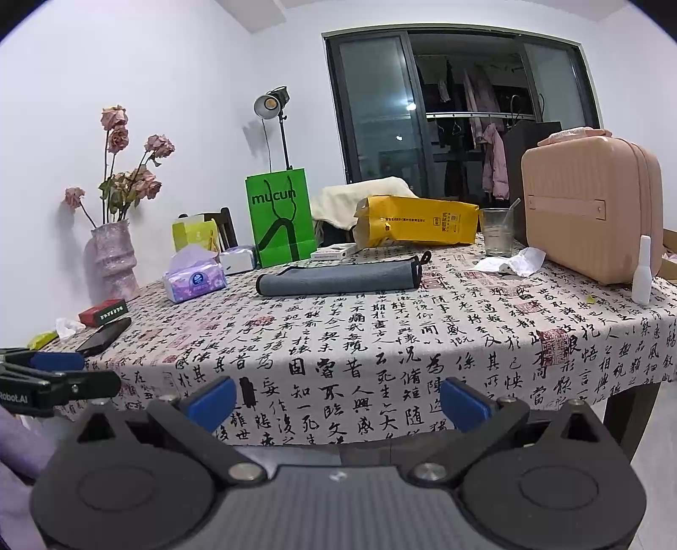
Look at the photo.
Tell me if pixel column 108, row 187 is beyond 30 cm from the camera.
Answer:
Yep.
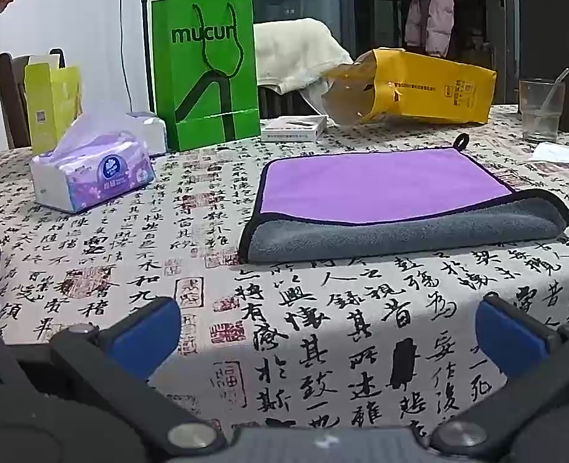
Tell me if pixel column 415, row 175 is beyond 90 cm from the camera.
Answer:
Nope.
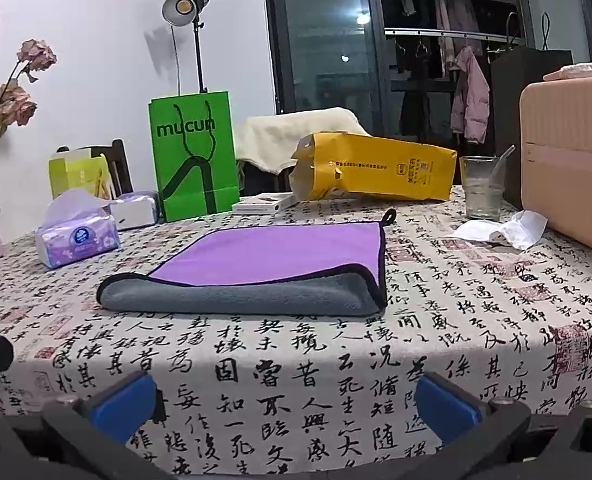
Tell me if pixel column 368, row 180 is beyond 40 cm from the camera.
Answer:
Yep.
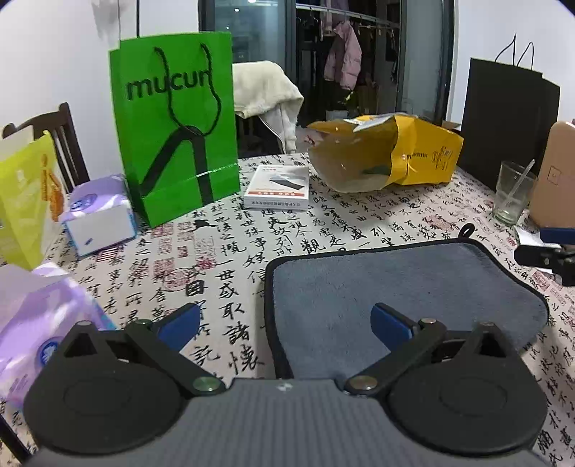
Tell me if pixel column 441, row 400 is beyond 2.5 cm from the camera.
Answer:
Yep.
